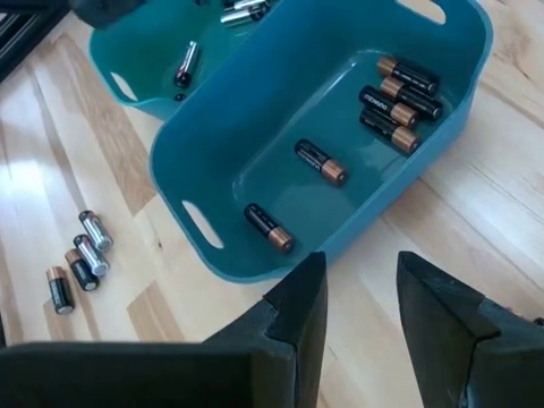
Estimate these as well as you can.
Q1. If a robot asked for the item further right, in the camera's view, chose wrongly, which did it take, the silver battery seen at <91, 222> or the dark Duracell battery seen at <272, 231>?
A1. The silver battery

Q2. If you cropped inward from the left edge of this photo, which would be cut off first, the silver battery seen at <91, 222> or the dark Duracell battery seen at <272, 231>?
A2. The silver battery

